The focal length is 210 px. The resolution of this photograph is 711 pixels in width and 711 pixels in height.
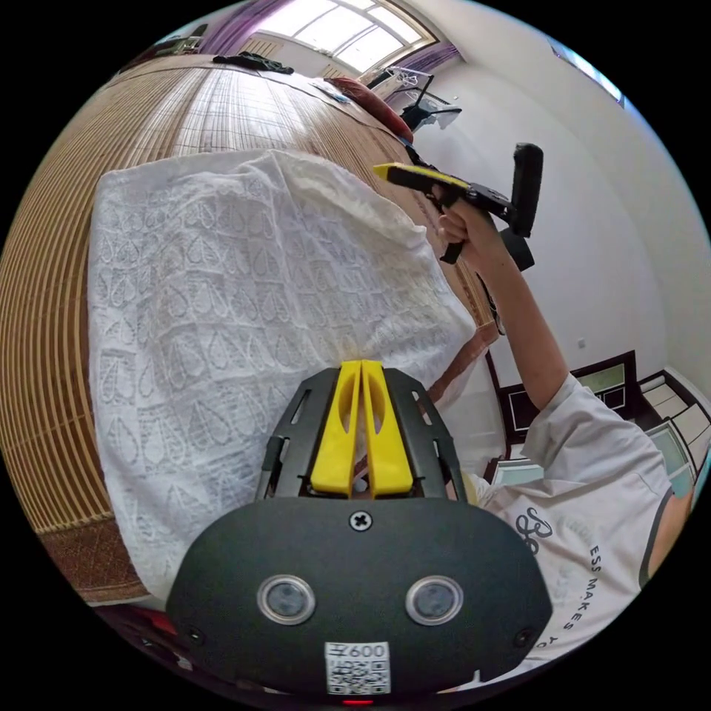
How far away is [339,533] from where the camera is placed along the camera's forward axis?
0.043 m

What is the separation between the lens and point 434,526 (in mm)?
44
